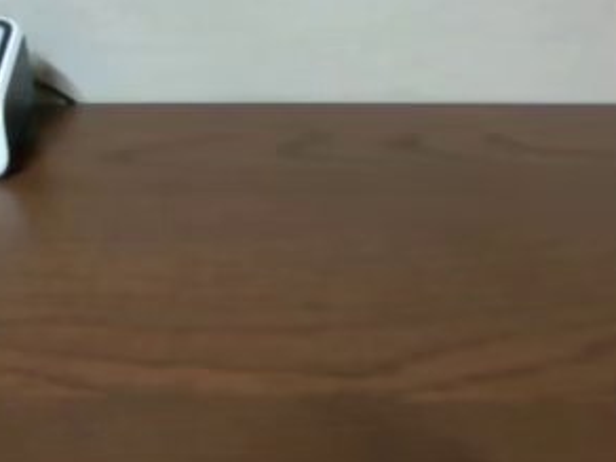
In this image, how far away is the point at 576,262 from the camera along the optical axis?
1.343 ft

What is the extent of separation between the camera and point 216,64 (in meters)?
0.583

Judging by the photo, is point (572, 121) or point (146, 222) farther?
point (572, 121)

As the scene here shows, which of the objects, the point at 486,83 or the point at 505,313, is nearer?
the point at 505,313

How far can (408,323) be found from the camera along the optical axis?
0.362 metres

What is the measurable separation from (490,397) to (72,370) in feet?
0.653

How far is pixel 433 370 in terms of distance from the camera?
33.5cm

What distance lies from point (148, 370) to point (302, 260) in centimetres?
11.7

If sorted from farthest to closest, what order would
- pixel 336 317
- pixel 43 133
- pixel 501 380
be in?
pixel 43 133, pixel 336 317, pixel 501 380

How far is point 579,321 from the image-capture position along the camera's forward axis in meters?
0.366

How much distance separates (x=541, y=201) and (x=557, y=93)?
186 millimetres

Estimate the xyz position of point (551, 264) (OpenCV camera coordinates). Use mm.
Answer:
(141, 19, 407)

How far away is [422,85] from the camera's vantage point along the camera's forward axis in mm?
600

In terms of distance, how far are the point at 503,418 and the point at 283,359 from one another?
4.12 inches

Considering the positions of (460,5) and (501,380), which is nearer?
(501,380)

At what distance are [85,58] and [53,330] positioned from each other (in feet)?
0.993

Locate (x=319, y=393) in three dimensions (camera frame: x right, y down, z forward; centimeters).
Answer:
(0.5, 7.5, 32.2)

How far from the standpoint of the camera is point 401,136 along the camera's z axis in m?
0.551

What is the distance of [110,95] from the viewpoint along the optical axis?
59.5cm

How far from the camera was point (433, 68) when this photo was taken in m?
0.592

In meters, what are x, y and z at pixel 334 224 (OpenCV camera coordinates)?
(0.016, -0.004, 0.441)

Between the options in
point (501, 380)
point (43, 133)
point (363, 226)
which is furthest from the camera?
point (43, 133)

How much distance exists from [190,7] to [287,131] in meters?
0.131
